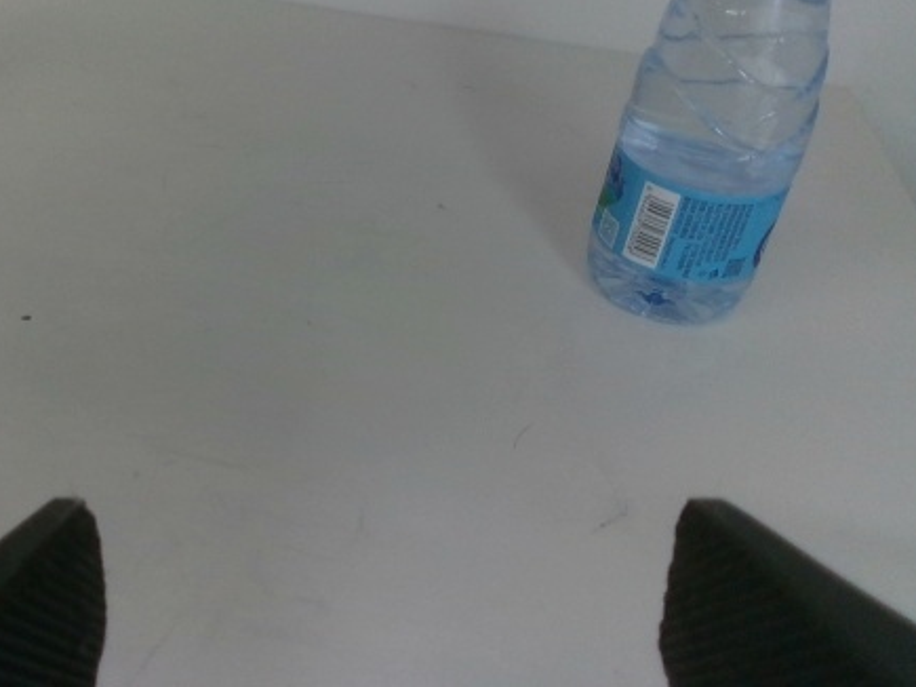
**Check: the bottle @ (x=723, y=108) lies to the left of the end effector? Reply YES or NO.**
NO

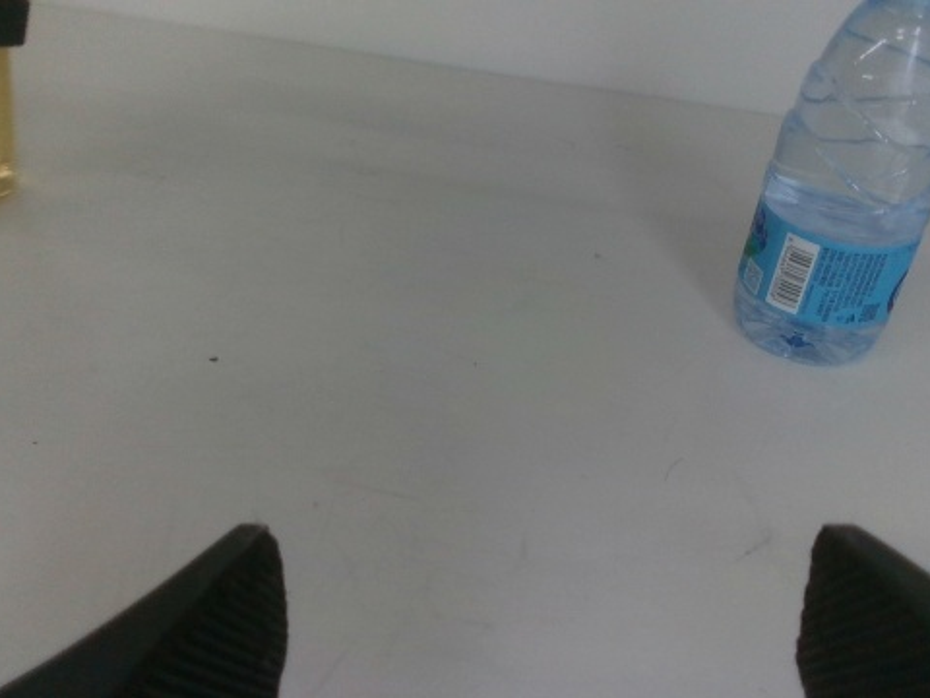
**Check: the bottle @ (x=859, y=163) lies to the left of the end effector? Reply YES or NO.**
NO

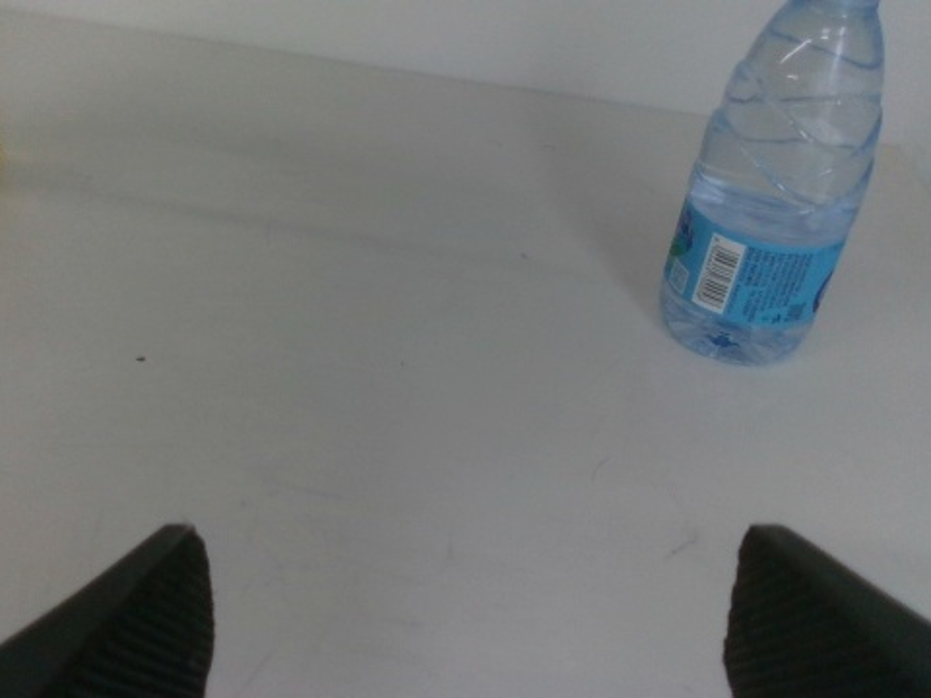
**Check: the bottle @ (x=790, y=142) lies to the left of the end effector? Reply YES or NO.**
NO

